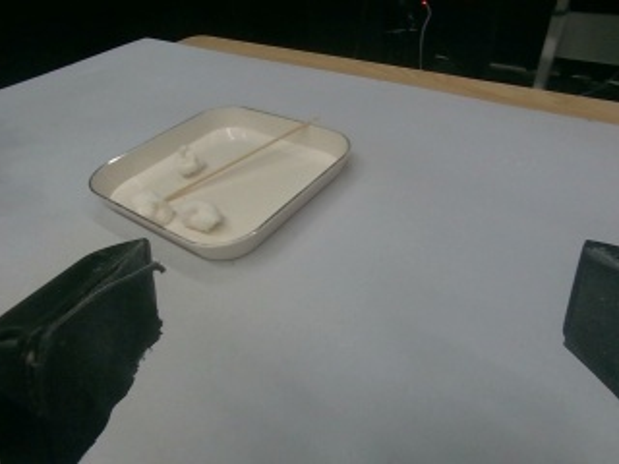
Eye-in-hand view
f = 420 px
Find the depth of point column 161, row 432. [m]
roughly 0.176 m
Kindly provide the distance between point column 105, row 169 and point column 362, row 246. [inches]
roughly 7.9 in
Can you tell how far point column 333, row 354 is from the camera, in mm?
roughly 198 mm
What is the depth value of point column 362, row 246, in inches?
roughly 9.9 in
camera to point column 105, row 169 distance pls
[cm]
roughly 31.2 cm
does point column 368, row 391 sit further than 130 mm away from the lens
yes
